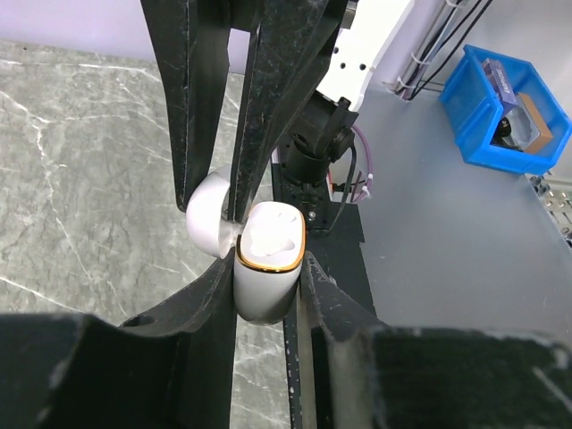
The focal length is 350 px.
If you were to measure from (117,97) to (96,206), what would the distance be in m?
0.210

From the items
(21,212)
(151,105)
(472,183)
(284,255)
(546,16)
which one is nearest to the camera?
(284,255)

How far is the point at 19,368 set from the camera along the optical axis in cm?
3.1

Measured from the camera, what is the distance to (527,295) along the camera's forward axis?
1.637ft

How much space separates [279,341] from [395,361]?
1.232 feet

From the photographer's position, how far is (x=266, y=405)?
0.347 metres

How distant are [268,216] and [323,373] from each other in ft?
0.257

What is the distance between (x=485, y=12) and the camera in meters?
0.646

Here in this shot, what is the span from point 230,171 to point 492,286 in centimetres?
50.3

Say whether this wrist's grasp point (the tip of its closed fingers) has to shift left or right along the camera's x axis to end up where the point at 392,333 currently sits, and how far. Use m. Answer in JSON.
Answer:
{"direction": "right", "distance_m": 0.016}

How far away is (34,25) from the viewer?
0.591 metres

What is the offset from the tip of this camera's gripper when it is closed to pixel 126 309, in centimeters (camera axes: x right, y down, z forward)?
(-16.2, 8.1, 21.9)

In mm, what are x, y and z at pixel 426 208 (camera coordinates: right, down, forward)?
(224, -13, 551)

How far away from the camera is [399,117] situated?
0.680 metres

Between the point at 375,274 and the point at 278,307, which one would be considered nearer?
the point at 278,307

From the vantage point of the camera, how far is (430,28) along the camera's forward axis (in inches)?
24.56

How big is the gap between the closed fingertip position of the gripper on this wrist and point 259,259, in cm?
3.9

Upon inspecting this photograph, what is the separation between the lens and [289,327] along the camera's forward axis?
0.396 meters

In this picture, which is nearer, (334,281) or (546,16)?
(334,281)

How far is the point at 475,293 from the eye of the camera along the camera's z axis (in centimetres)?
48.0

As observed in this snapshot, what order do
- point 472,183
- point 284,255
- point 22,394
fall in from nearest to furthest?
point 22,394 → point 284,255 → point 472,183

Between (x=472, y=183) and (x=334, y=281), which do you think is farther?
(x=472, y=183)

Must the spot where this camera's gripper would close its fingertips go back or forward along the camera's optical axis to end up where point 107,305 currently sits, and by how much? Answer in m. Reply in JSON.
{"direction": "forward", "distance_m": 0.218}

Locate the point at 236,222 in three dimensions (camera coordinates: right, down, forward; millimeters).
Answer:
(-16, 2, 118)

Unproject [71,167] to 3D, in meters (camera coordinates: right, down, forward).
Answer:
(-0.278, -0.064, 0.453)

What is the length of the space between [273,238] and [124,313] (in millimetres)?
312

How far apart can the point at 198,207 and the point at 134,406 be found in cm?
6.6
